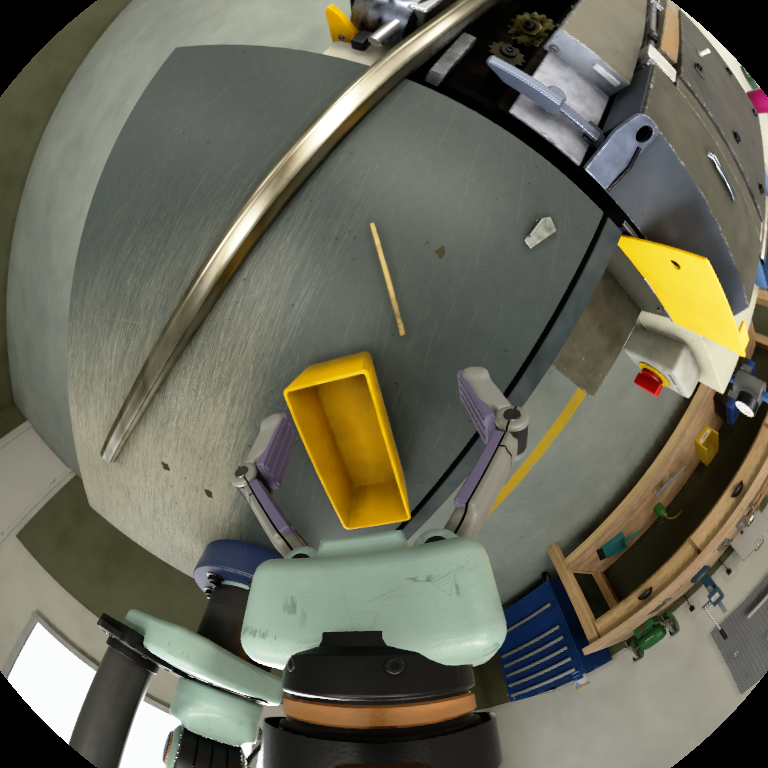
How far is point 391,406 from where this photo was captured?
0.744 ft

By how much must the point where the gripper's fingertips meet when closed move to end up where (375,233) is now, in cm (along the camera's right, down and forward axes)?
(0.0, -11.4, 4.8)

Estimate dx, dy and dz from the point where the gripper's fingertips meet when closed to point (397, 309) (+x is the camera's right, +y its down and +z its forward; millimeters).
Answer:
(15, -64, 67)

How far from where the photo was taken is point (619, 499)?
1.491 metres

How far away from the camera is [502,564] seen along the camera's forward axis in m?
1.656

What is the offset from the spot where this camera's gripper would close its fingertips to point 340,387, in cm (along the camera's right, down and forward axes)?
(-2.8, -1.0, 8.9)

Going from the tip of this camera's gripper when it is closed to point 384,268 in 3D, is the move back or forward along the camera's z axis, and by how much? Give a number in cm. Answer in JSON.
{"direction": "forward", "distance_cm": 5.7}

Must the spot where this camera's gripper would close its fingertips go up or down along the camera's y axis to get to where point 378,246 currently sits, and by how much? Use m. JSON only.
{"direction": "up", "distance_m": 0.105}

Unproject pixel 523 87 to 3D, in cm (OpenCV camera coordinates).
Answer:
(10.9, -23.1, 11.9)

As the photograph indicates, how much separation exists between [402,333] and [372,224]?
8.0 centimetres

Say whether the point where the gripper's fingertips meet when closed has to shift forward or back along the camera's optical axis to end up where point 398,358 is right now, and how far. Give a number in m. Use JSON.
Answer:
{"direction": "forward", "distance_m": 0.084}

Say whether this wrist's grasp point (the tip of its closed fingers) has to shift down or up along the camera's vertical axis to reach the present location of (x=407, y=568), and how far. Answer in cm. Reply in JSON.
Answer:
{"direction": "down", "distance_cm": 2.3}

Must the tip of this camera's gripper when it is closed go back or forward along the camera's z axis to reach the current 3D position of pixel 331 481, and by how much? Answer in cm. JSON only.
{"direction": "forward", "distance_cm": 7.5}

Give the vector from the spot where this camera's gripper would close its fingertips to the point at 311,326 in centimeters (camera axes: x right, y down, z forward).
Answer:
(-4.8, -5.4, 7.5)

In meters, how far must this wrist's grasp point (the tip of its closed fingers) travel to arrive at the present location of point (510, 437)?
0.064

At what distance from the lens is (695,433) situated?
3.364 ft

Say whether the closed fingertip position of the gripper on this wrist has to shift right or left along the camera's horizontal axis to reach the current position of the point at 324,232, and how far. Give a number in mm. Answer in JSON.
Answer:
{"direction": "left", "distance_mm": 36}

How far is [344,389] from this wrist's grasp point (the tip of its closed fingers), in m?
0.094
